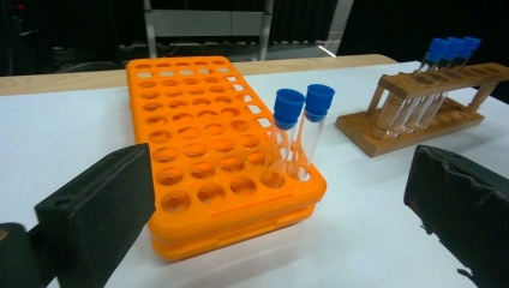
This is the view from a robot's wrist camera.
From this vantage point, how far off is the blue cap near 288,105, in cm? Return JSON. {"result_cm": 13.9}
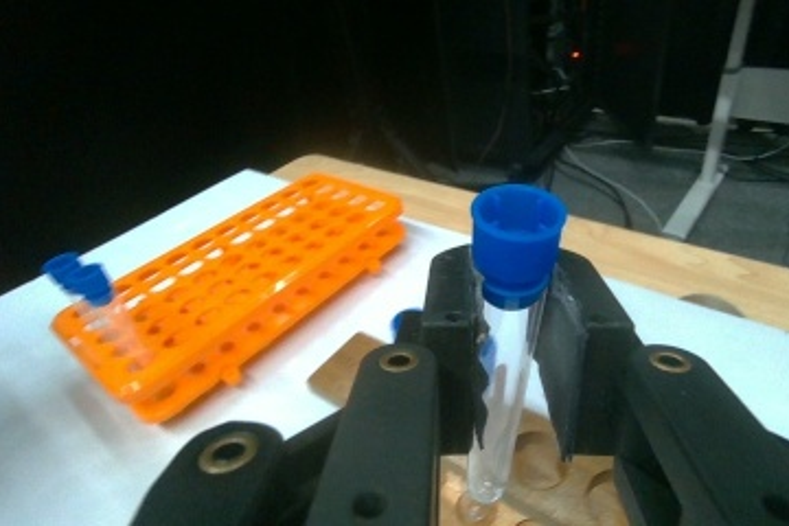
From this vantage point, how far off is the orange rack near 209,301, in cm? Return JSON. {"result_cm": 32.4}
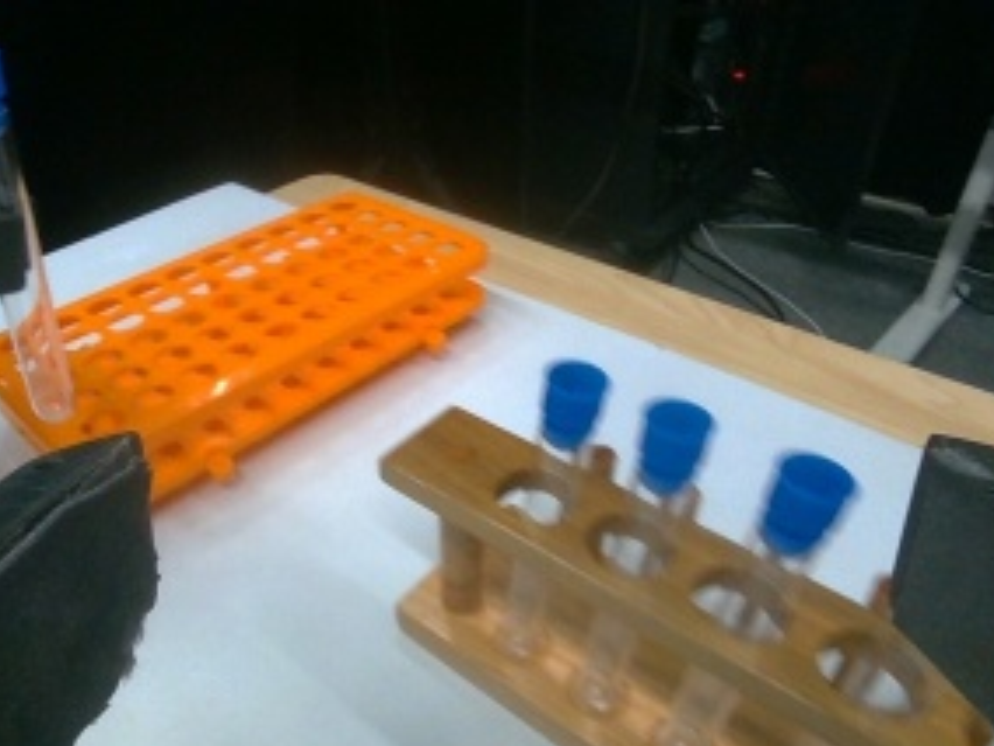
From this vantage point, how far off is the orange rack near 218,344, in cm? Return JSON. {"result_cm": 34.8}
